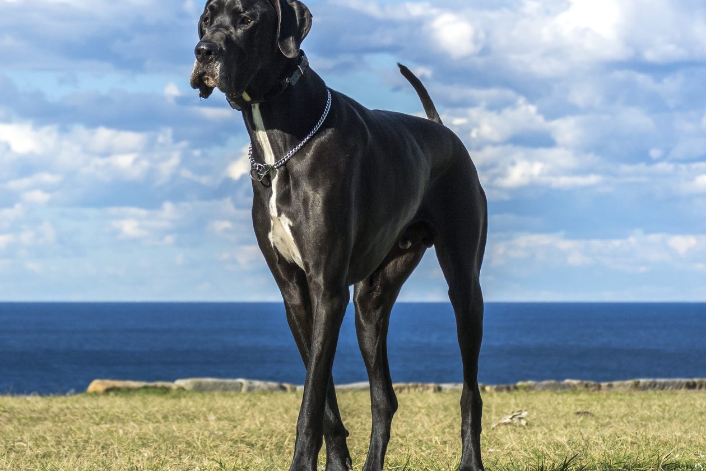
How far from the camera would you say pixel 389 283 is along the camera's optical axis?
6.79 meters

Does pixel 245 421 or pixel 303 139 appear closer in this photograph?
pixel 303 139

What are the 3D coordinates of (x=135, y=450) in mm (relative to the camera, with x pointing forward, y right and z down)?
(8545, -1934, 1916)

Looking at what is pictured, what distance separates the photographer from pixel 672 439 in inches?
342

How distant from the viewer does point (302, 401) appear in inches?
205

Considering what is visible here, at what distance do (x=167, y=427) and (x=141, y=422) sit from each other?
2.34 feet

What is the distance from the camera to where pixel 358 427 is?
11.1 m

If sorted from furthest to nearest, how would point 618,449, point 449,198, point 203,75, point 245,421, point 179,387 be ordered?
point 179,387, point 245,421, point 618,449, point 449,198, point 203,75

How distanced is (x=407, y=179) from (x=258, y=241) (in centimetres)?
101

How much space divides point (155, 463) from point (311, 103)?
3442mm

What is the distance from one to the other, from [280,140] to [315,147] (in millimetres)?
207

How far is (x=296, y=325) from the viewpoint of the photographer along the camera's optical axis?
570 cm

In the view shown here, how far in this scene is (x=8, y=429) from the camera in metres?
10.4

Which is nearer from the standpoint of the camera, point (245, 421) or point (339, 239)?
point (339, 239)

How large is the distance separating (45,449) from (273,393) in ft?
22.9

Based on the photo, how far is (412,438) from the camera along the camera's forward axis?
9422 mm

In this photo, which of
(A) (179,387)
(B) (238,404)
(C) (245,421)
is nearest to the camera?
(C) (245,421)

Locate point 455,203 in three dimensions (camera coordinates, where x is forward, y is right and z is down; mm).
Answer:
(6638, 708, -225)

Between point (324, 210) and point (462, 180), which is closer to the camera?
point (324, 210)

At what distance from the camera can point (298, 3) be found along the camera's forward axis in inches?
215

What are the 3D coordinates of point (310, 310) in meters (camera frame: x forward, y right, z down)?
(5.67, -0.25, 0.44)

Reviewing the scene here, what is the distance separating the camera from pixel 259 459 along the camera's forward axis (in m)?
7.69

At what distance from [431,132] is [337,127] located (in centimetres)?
127
